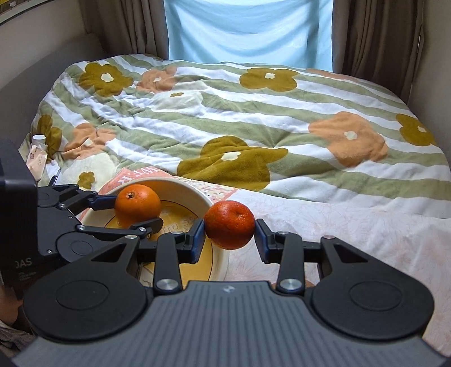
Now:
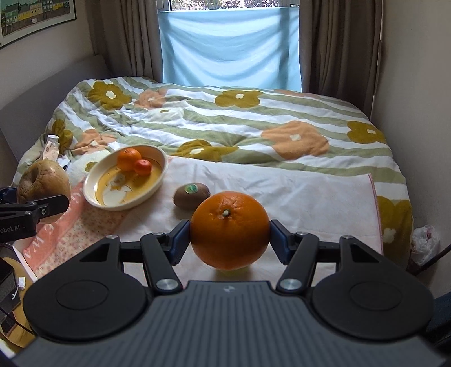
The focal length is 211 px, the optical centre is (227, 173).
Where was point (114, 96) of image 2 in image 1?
[111, 79]
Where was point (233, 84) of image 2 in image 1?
[255, 60]
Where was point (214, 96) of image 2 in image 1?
[238, 76]
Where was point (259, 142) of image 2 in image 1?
[310, 141]
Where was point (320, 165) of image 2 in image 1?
[383, 176]
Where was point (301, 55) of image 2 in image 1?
[335, 31]
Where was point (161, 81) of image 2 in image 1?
[167, 58]
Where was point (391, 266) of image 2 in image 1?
on the gripper
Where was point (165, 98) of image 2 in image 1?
[176, 79]
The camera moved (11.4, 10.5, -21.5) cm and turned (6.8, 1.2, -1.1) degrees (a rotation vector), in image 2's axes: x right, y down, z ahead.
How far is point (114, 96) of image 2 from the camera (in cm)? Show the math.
In image 1: (111, 79)
Lens distortion: too large to triangulate
Depth ≈ 119.3 cm
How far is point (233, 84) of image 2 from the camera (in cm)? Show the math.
In image 1: (255, 60)
Lens distortion: too large to triangulate
Depth ≈ 155.1 cm
